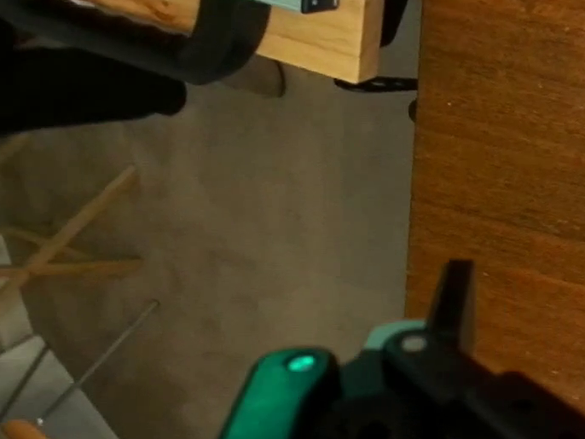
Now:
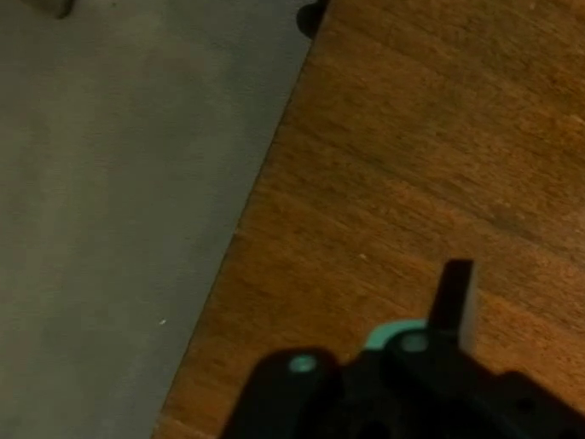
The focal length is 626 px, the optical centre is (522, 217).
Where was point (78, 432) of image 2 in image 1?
hidden
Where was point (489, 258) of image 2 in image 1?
[564, 260]
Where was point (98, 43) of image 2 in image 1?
[309, 106]
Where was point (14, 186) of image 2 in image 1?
[289, 226]
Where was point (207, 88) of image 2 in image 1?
[391, 118]
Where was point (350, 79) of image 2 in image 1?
[442, 164]
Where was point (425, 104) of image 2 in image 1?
[492, 168]
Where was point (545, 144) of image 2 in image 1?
[577, 176]
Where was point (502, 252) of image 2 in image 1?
[571, 254]
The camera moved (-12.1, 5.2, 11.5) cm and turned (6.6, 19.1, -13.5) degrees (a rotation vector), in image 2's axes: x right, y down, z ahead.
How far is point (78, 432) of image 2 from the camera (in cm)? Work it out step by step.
Match in image 1: hidden, so can't triangulate
Depth by eye ≈ 132.2 cm
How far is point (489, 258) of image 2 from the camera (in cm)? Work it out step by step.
Match in image 1: (564, 260)
Lens distortion: small
Corrected for the turn = (564, 260) rotated by (-6.6, -19.1, 13.5) degrees = (331, 320)
Disparity in x = 331 - 489 = -158 px
Pixels from centre = 331 - 522 = -191 px
Depth = (focal length · move right - pixels from centre · move ahead) / disparity = (626 · (-12.1) - (-191) · 11.5) / (-158) = (-7574.6 - (-2196.5)) / (-158) = -5378.1 / (-158) = 34.0 cm
